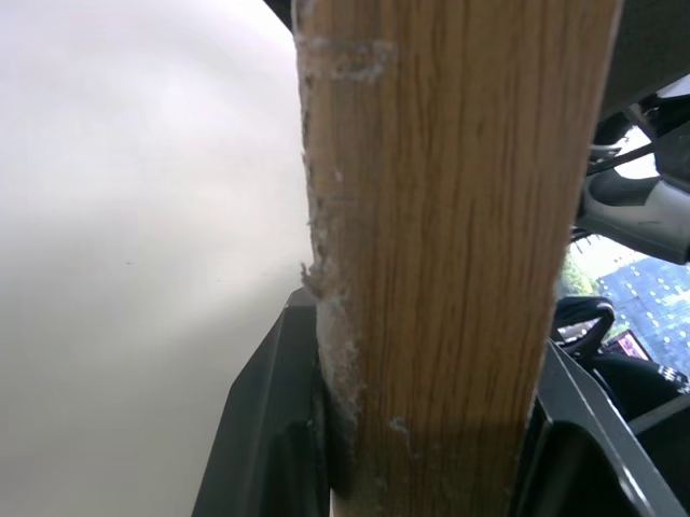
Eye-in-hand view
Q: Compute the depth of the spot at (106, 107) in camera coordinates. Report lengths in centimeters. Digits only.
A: 21.6
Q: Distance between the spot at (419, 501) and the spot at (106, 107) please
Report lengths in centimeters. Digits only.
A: 23.4
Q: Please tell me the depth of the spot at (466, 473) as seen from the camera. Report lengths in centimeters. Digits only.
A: 6.2
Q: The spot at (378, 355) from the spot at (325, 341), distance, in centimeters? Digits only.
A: 0.8
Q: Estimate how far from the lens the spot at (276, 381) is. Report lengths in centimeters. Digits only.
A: 6.3
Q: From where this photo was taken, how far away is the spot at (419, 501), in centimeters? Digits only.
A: 6.3
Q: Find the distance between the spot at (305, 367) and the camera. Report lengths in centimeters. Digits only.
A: 6.4
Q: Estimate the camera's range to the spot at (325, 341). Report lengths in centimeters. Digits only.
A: 5.9
